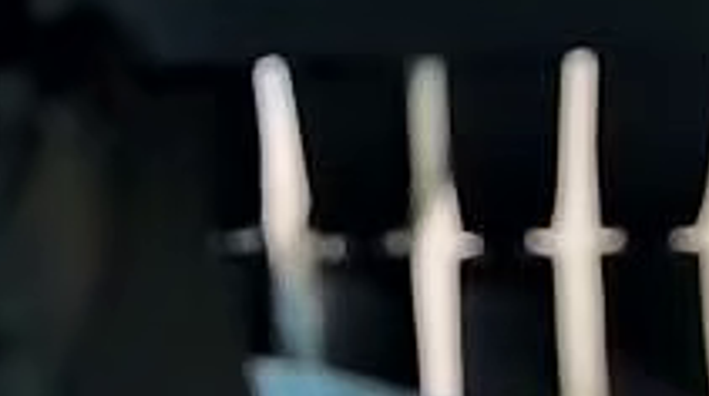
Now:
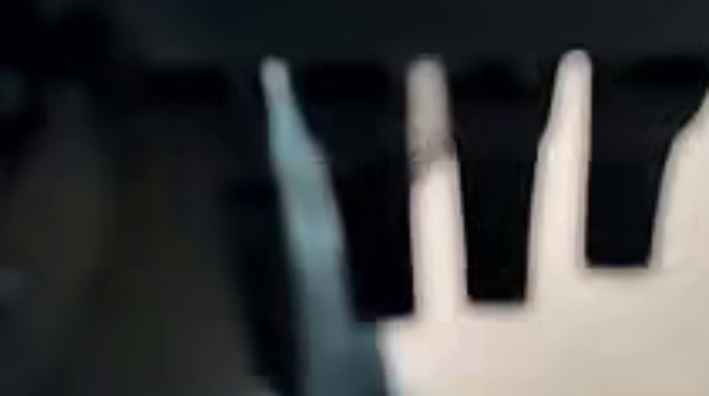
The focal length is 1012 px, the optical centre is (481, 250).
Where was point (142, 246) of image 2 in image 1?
on the gripper
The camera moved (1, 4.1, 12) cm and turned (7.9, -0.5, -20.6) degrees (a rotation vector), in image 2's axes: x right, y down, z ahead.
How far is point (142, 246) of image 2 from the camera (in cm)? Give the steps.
In image 1: it moves with the camera, so can't triangulate
Depth ≈ 6.9 cm
